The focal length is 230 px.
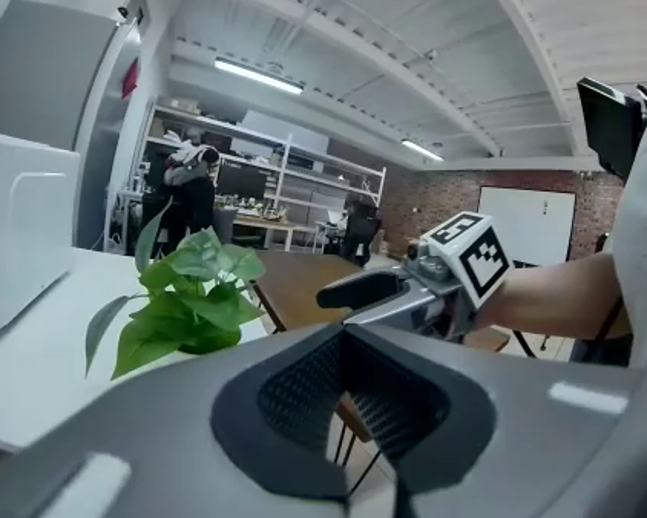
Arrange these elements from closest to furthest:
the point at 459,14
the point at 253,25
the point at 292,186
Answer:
the point at 459,14, the point at 253,25, the point at 292,186

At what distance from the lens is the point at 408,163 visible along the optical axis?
4.748m

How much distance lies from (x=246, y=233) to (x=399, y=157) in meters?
3.608

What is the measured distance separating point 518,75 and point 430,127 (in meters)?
2.107

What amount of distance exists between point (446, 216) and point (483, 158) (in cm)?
142.1

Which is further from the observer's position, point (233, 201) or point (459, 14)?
point (233, 201)

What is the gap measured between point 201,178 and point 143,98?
1909mm

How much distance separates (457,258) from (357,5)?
251.6 cm

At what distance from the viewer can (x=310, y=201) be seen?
5.025 metres

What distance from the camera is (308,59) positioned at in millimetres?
2355

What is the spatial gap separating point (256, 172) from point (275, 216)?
2.266 feet

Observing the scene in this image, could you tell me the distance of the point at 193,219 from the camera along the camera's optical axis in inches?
62.49

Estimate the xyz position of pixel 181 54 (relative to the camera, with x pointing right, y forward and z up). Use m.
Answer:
(-2.082, 2.218, 2.712)

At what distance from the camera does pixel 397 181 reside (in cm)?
551.6

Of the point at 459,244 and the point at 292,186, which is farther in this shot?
the point at 292,186

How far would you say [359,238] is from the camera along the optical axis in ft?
9.485

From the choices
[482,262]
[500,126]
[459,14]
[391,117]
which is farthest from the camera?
[391,117]

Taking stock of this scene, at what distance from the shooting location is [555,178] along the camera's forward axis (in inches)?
103.27

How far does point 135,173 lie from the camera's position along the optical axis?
221.5 centimetres

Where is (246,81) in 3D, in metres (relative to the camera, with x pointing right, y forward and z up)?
(-1.302, 2.949, 2.735)

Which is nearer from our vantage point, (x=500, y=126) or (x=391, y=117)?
(x=500, y=126)

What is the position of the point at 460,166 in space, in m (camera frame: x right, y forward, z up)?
(2.833, 4.048, 1.833)

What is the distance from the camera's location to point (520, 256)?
223.4cm
